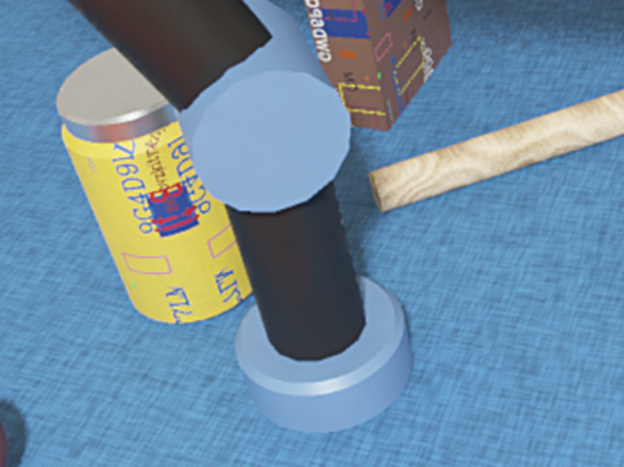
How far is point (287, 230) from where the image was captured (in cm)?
48.3

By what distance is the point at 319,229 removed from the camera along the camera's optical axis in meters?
0.49

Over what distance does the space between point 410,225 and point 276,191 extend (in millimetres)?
208

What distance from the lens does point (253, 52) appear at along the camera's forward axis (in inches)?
17.16

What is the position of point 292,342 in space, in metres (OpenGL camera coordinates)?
(-0.009, -0.051, -0.527)

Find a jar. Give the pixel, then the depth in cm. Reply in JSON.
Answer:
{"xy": [149, 195], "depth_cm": 56.1}

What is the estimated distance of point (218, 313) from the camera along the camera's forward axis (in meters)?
0.62

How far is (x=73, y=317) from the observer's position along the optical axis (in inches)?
25.59

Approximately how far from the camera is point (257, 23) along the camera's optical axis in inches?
17.39

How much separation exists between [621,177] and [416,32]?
172 mm

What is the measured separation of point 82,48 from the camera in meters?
0.91

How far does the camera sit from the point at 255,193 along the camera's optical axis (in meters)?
0.45

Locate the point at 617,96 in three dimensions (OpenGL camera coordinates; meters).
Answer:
(0.175, 0.079, -0.661)
